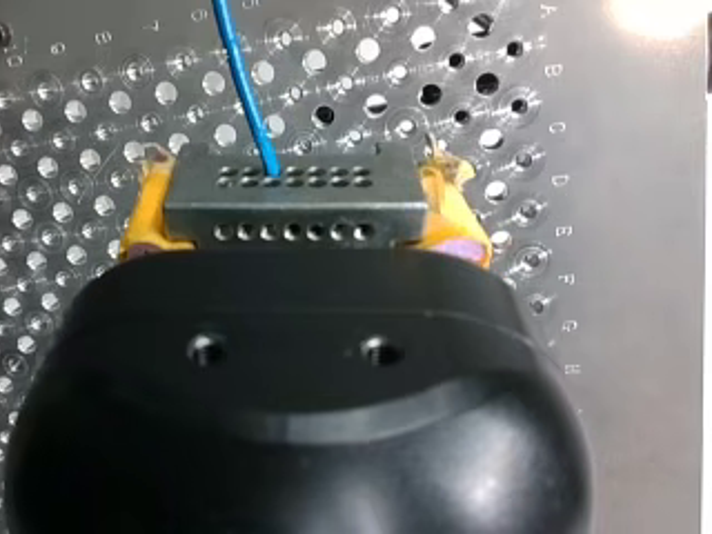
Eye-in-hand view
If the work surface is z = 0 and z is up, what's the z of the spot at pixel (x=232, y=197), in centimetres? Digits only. 14.9
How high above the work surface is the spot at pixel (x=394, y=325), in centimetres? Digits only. 18.9
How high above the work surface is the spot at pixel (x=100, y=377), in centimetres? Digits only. 20.1
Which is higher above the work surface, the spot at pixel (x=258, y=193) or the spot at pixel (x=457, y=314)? spot at pixel (x=457, y=314)
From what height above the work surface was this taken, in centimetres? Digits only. 26.4
